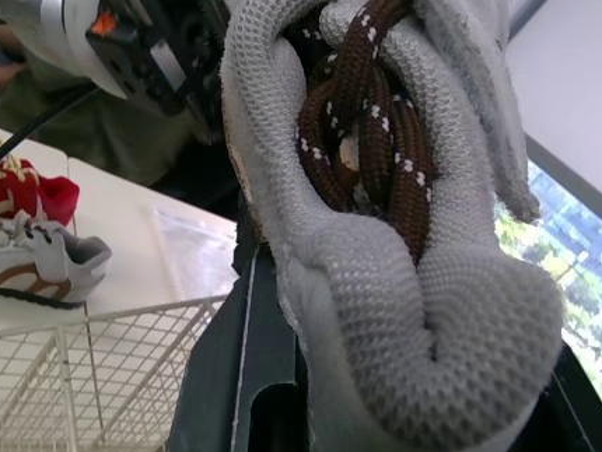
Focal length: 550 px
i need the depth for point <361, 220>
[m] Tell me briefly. Point <361, 220> sits about 0.062 m away.
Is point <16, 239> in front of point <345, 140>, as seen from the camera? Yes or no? No.
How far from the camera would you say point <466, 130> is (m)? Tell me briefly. Its depth is about 0.069 m.
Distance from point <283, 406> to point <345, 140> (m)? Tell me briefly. I'd say 0.034 m.
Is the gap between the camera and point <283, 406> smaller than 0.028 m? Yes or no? No.
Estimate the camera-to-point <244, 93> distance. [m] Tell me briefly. Maybe 0.072 m.
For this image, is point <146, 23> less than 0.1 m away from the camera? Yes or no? No.
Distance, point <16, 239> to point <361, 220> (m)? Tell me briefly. It's about 0.436 m.
